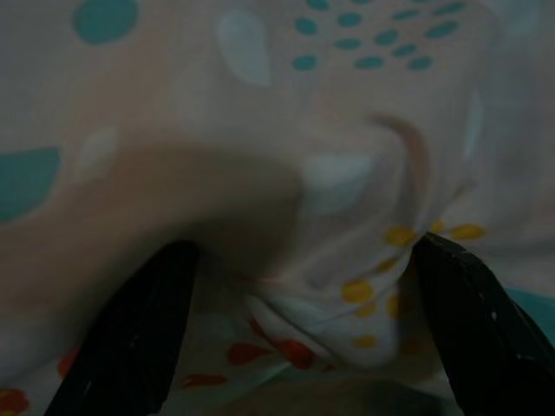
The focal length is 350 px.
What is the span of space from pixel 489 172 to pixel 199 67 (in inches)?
3.28

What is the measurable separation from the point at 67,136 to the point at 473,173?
0.101 m

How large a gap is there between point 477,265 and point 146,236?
77 mm

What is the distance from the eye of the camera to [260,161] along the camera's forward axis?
2.90 inches

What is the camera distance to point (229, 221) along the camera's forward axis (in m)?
0.083

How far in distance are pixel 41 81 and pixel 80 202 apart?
27 millimetres

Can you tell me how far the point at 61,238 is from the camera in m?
0.073

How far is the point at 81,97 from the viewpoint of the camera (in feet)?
0.240

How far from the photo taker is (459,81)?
3.44 inches

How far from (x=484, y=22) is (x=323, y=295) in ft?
0.269

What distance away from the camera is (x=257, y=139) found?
0.073m

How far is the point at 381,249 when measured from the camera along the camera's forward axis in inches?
3.54

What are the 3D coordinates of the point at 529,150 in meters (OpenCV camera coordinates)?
(0.070, -0.016, 0.099)

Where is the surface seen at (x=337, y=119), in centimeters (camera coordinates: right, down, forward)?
(1.3, -2.0, 8.1)

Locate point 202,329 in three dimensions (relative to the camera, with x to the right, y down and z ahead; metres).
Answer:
(-0.023, 0.036, 0.104)

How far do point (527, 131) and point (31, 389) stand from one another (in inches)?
5.54

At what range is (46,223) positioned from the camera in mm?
72

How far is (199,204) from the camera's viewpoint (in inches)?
3.07
